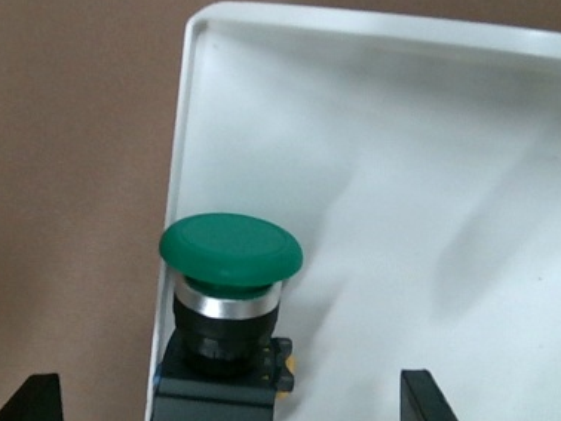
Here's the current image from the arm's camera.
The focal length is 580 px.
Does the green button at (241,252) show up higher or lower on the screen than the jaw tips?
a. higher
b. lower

a

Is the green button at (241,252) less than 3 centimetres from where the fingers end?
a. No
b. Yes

a

